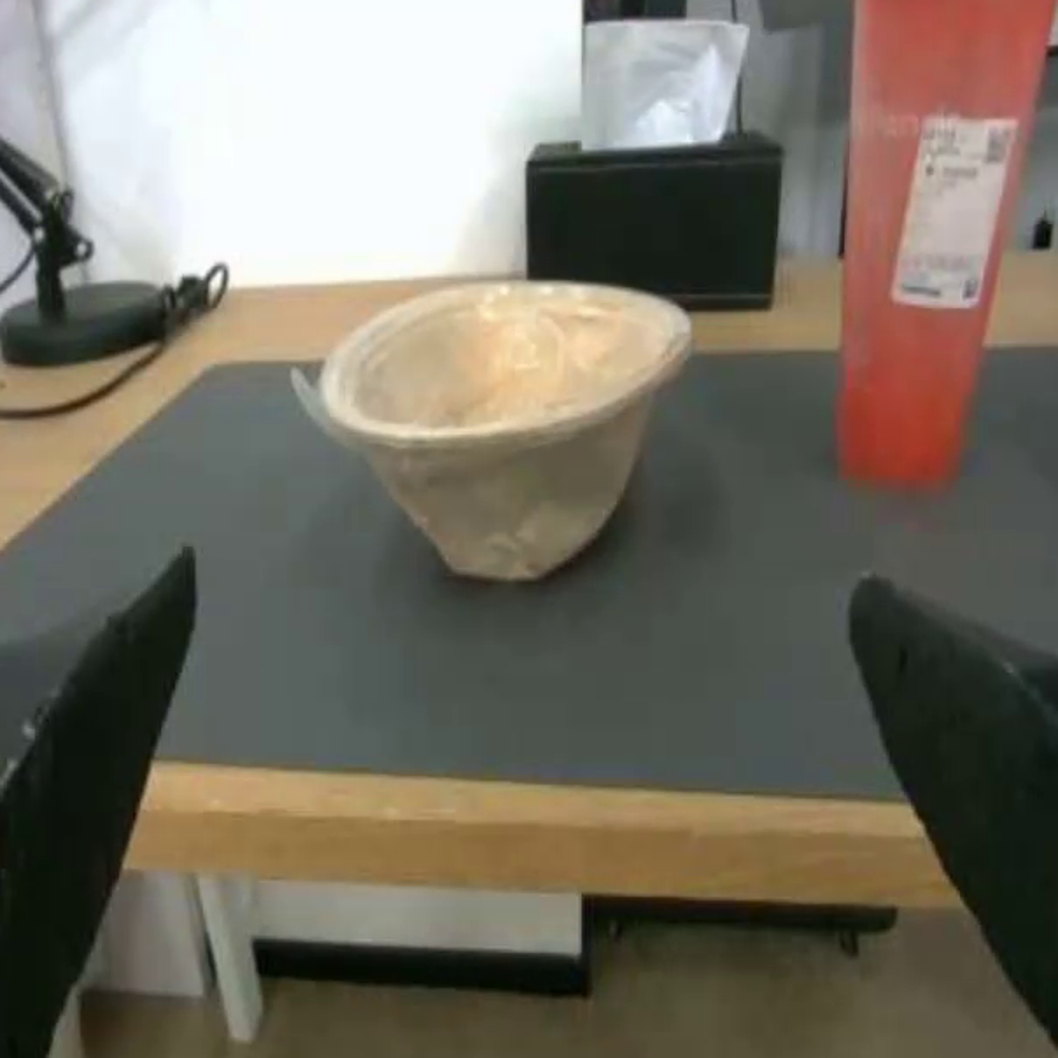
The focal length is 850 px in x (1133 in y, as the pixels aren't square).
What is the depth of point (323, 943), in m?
1.244
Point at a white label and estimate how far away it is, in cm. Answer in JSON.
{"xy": [952, 211], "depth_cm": 35.5}
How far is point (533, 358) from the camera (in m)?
0.445
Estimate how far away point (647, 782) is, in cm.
27.0
